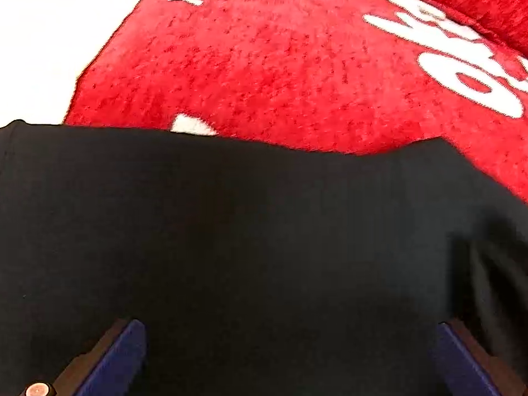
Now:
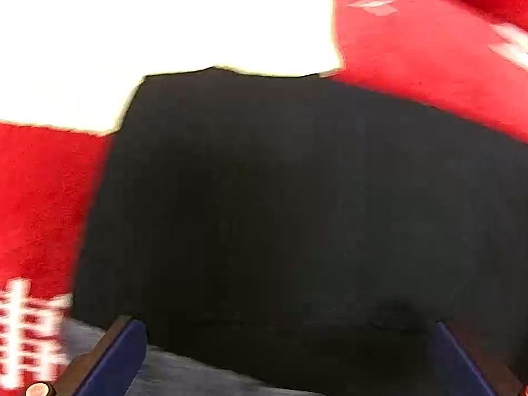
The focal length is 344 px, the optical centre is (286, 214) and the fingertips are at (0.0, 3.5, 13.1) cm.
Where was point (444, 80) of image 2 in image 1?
[227, 73]
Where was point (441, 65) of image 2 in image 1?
[236, 54]
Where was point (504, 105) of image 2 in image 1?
[326, 94]
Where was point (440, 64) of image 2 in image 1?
[235, 53]
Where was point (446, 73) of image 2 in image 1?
[237, 63]
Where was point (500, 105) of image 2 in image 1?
[313, 96]
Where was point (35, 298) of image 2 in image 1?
out of view
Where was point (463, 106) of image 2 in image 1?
[238, 105]
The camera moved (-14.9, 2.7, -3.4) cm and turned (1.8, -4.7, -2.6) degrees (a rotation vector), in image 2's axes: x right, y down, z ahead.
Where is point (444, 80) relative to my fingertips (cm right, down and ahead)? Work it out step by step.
Match in image 1: (227, 73)
Lens distortion: too large to triangulate
Depth by eye: about 24.6 cm
Right of the camera: about 13.0 cm
Down from the camera: about -11.1 cm
From the fingertips = (right, down, depth) - fingertips = (13.0, -11.1, 24.6) - (0.0, 3.5, 13.1) = (13.0, -14.6, 11.5) cm
Would closing now pinch that exact spot? no
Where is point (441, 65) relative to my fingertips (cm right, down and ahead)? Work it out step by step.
Match in image 1: (236, 54)
Lens distortion: too large to triangulate
Depth by eye: about 25.8 cm
Right of the camera: about 13.6 cm
Down from the camera: about -13.0 cm
From the fingertips = (right, down, depth) - fingertips = (13.6, -13.0, 25.8) - (0.0, 3.5, 13.1) = (13.6, -16.5, 12.7) cm
Would closing now pinch that exact spot? no
